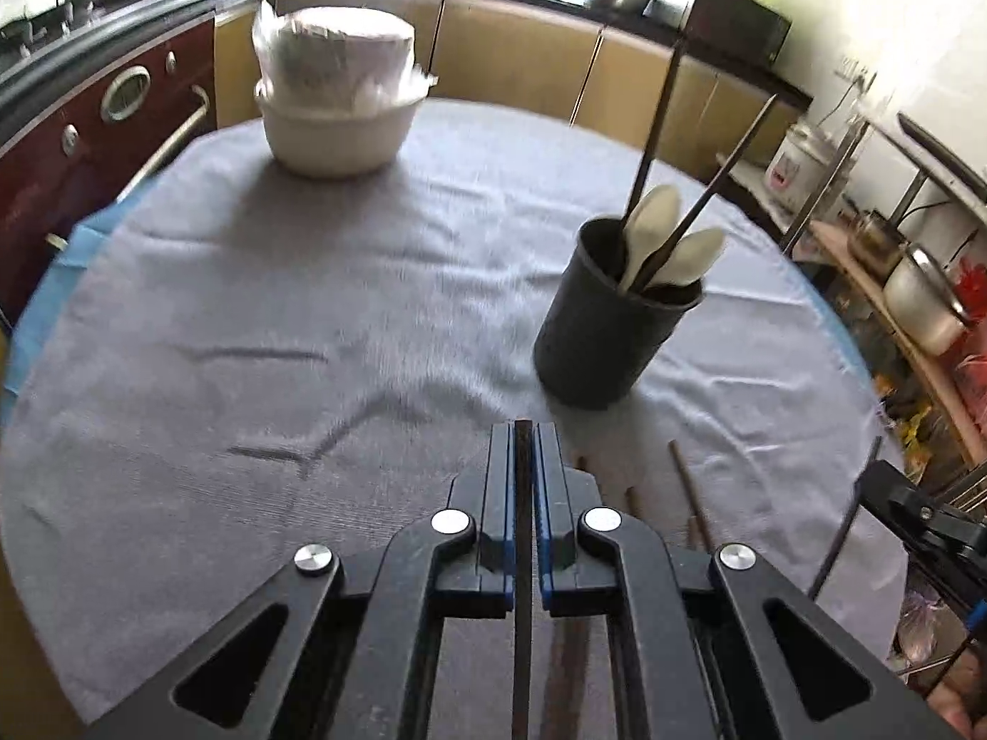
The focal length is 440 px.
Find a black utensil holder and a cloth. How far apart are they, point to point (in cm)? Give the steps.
Black utensil holder: at (597, 337), depth ≈ 24.3 cm
Cloth: at (276, 363), depth ≈ 24.7 cm
Difference across the image ≈ 19.7 cm
Depth difference = 24.7 - 24.3 = 0.4 cm
Total distance = √(difference across the image² + depth difference²) = √(19.7² + 0.4²) = 19.7 cm
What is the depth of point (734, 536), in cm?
24.0
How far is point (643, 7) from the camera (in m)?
1.212
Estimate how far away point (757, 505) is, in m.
0.259
